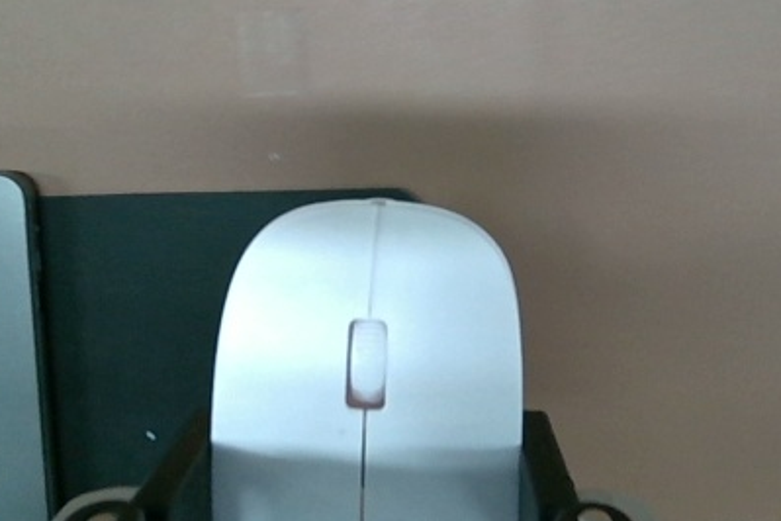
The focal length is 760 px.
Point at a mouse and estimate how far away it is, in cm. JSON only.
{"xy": [367, 427], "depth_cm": 13.7}
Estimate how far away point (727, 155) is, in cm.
27.7
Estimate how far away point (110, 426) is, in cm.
29.9
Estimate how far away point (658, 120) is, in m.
0.275
